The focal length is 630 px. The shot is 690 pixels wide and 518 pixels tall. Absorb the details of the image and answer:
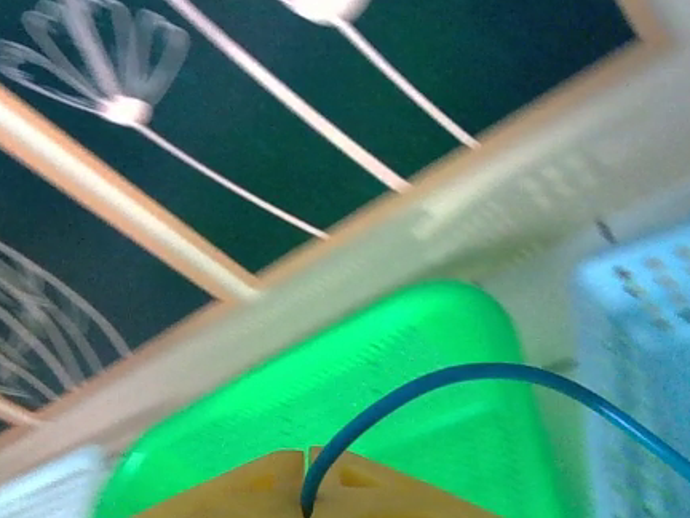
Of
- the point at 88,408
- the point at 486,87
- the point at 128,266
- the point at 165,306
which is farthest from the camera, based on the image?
the point at 88,408

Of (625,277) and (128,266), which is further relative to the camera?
(128,266)

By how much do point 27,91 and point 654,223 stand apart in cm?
41.5

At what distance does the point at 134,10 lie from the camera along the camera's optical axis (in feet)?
1.140

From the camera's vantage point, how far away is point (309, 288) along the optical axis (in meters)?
0.509

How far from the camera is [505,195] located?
440mm

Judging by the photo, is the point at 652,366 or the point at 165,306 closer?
the point at 652,366

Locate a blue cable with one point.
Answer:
[532, 376]

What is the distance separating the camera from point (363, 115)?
0.396m

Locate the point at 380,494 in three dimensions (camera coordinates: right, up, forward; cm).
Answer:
(0.4, -2.8, 7.6)

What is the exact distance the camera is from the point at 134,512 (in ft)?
1.628

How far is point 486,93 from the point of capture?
1.263 ft

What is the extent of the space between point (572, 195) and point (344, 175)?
0.507 ft

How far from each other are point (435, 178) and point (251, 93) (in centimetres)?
13.5

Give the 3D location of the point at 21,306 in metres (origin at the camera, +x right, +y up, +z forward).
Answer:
(-0.285, -0.042, 0.534)

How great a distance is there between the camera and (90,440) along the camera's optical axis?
69.6 centimetres

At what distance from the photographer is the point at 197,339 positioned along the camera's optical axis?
1.833 ft

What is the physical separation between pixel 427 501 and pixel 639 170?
15.78 inches
